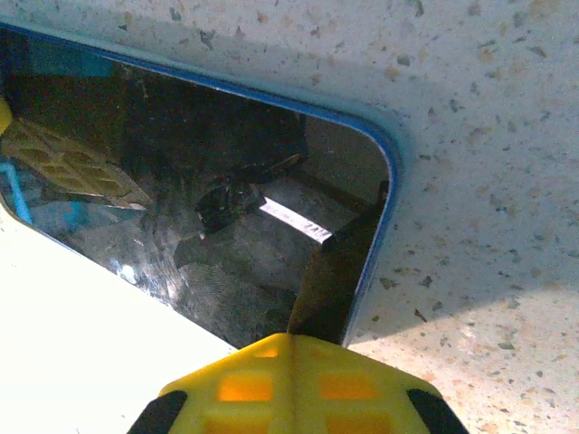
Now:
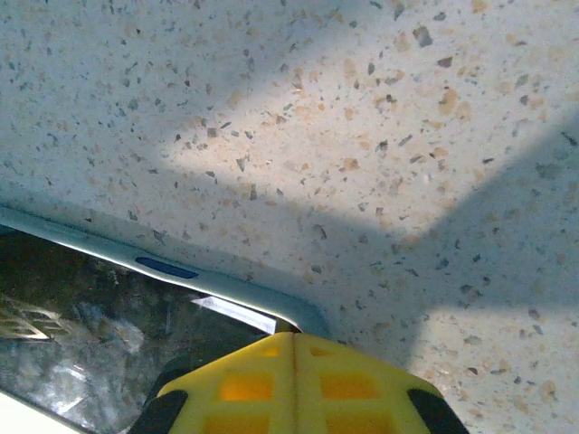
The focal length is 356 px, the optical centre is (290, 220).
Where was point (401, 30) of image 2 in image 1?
out of view
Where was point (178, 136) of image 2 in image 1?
out of view
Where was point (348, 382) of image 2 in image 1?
on the gripper
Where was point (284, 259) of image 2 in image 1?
[363, 50]
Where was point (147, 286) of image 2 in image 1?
[191, 100]
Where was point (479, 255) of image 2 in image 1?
out of view
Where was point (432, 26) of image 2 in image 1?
out of view
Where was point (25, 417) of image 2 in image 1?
[61, 266]
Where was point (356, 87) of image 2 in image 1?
out of view
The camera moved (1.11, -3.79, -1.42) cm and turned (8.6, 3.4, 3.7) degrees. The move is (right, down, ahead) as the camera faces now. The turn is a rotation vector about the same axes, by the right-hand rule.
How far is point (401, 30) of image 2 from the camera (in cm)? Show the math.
In image 1: out of view, so can't triangulate
Depth ≈ 8.0 cm
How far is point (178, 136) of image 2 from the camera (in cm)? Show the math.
In image 1: out of view, so can't triangulate
Depth ≈ 10.5 cm
